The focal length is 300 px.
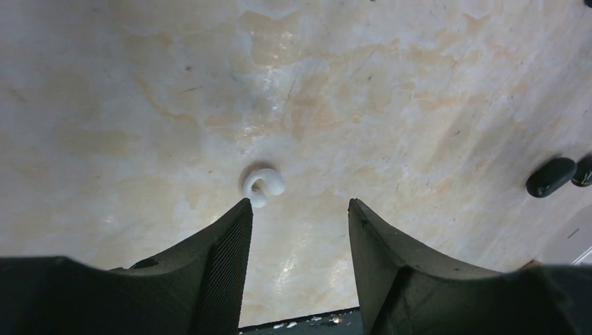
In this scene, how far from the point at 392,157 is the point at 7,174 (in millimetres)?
235

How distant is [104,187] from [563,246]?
33.80 inches

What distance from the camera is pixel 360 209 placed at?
5.02 inches

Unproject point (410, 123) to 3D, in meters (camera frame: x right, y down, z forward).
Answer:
(0.084, -0.034, 0.233)

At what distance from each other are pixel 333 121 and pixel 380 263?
125mm

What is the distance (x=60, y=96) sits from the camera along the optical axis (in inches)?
5.04

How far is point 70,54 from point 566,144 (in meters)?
0.505

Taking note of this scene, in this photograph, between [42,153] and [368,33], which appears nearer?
[42,153]

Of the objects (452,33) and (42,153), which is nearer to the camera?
(42,153)

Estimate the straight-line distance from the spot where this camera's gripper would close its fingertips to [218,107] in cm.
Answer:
6.9

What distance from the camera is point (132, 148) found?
15.3 cm

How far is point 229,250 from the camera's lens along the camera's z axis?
0.097 meters

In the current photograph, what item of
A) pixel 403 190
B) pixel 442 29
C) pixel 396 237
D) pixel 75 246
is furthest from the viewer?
pixel 403 190

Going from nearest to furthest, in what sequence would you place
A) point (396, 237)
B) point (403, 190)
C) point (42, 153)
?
point (396, 237), point (42, 153), point (403, 190)

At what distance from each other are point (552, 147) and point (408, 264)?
1.359ft

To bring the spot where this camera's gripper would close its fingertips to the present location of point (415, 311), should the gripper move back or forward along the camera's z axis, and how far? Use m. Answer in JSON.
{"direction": "back", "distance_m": 0.085}

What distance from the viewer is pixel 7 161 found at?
5.20 inches

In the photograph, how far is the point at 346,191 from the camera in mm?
242

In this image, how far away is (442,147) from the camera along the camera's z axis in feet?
0.877

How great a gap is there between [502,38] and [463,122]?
0.070m

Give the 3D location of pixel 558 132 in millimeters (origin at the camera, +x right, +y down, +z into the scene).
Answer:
(304, -42, 353)

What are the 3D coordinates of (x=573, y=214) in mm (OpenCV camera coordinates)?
(512, 89, 561)

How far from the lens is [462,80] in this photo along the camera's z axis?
233mm

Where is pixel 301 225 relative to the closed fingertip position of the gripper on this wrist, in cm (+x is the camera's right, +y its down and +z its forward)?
(0.1, 2.6, 9.0)

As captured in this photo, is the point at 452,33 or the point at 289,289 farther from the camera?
the point at 289,289

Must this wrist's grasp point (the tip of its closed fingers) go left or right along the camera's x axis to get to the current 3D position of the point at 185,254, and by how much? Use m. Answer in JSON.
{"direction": "left", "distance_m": 0.031}

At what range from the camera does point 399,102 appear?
0.216 meters
